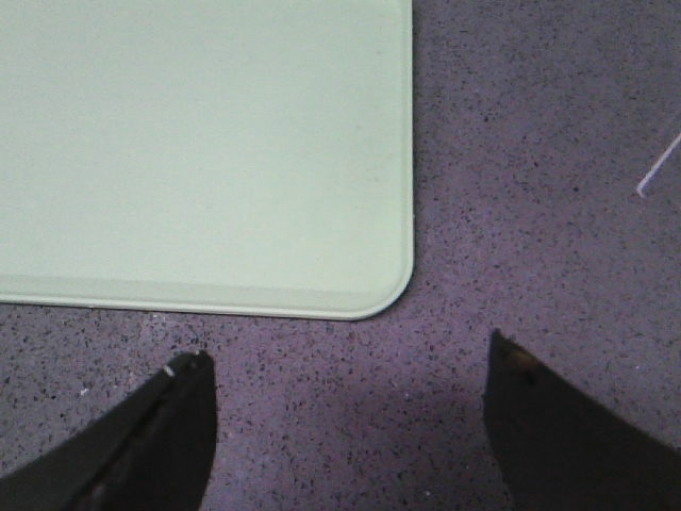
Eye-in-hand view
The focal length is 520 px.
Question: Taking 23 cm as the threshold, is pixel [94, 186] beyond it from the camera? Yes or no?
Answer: yes

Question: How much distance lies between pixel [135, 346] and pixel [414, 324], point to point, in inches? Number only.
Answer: 5.6

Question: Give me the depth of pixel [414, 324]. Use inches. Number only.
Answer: 10.8

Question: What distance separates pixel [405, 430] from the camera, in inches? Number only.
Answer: 9.8

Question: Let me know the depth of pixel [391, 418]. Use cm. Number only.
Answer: 25.1

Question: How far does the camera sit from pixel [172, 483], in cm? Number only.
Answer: 9.2

